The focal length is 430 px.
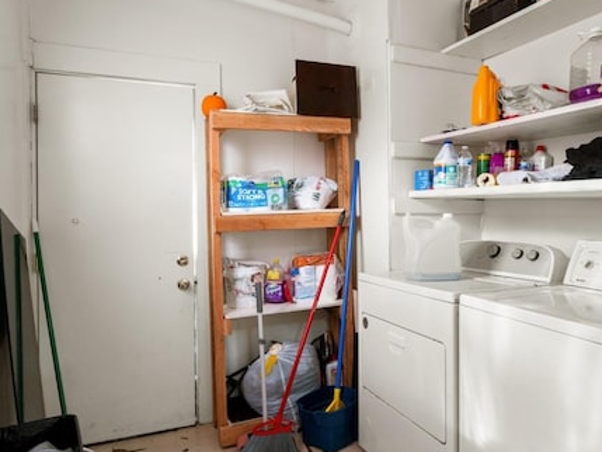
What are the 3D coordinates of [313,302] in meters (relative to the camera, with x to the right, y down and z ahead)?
(0.08, 0.43, 2.44)

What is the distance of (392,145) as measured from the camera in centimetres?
225

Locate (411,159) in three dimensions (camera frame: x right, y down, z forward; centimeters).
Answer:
(60, -36, 230)

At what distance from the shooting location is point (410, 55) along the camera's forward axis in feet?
7.40

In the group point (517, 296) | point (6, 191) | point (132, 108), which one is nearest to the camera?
point (517, 296)

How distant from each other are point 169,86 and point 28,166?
2.71 feet

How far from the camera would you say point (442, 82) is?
2343mm

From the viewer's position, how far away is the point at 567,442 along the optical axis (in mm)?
1157

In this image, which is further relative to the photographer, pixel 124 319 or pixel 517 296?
pixel 124 319

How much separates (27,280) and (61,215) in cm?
41

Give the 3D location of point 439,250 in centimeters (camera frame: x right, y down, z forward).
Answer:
(63, 11, 193)

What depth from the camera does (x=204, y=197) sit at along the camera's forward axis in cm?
255

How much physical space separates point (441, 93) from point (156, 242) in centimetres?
179

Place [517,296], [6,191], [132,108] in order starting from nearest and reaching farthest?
[517,296] < [6,191] < [132,108]

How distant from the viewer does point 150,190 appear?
2470 millimetres

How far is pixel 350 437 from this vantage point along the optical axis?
2.28 meters

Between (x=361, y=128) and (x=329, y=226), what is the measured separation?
609 millimetres

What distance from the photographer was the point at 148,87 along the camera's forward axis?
245 centimetres

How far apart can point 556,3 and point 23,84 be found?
246 cm

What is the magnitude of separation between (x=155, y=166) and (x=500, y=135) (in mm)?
1829

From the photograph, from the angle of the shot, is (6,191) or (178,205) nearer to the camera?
(6,191)

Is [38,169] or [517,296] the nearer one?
[517,296]

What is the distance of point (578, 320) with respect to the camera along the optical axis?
1.16 meters
